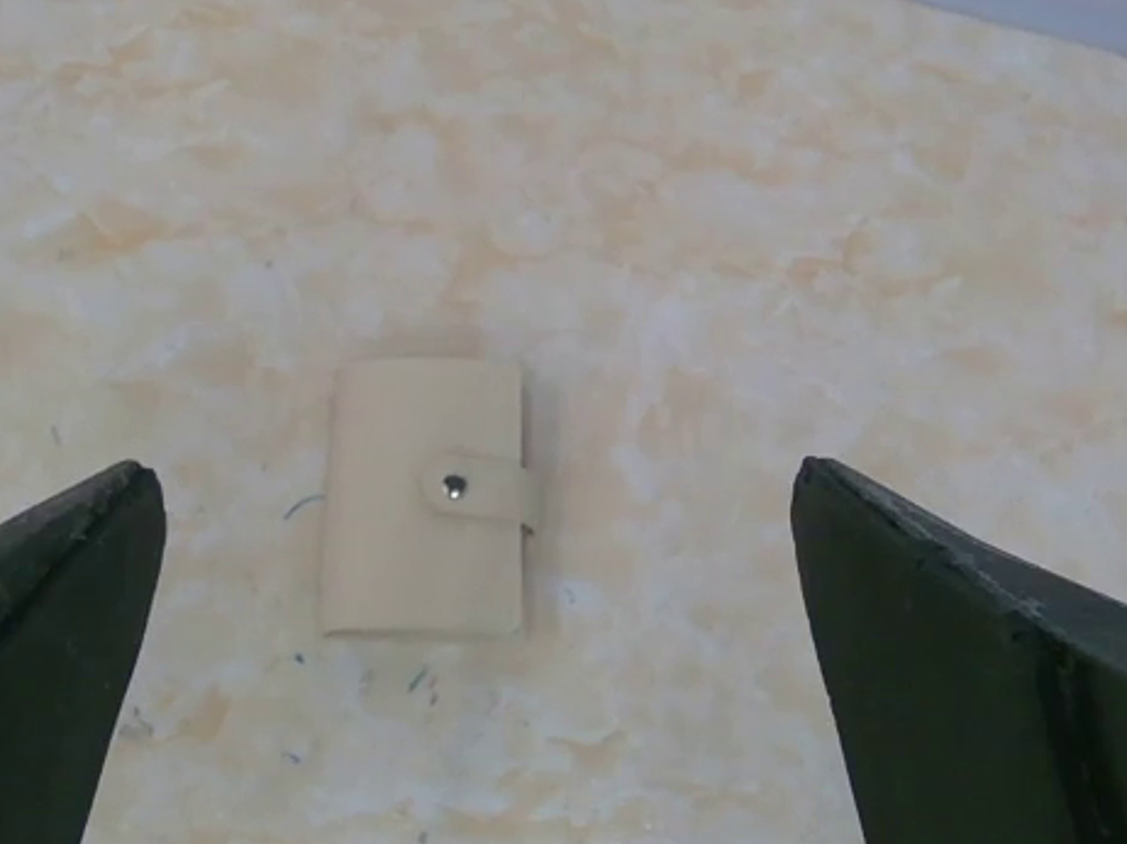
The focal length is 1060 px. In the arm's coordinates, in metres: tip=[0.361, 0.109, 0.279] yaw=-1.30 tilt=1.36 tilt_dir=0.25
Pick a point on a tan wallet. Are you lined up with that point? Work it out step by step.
Tan wallet: pixel (430, 484)
Where the gripper would land if it went straight down: (438, 736)
Gap right in the picture ≈ -0.006 m
Gap up in the picture ≈ 0.085 m
Picture right, in the arm's axes = (cos(yaw), sin(yaw)) = (cos(-1.30), sin(-1.30)) = (0.267, -0.964)
Picture up, in the arm's axes = (-sin(yaw), cos(yaw)) = (0.964, 0.267)
Move = gap right × picture right + gap up × picture up = -0.006 × (0.267, -0.964) + 0.085 × (0.964, 0.267) = (0.080, 0.028) m
New position = tip + move = (0.361, 0.109) + (0.080, 0.028) = (0.441, 0.137) m
Length of the move = √(0.080² + 0.028²) = 0.085 m
Lined up (within 0.02 m)? 0.085 ≥ 0.02, so no
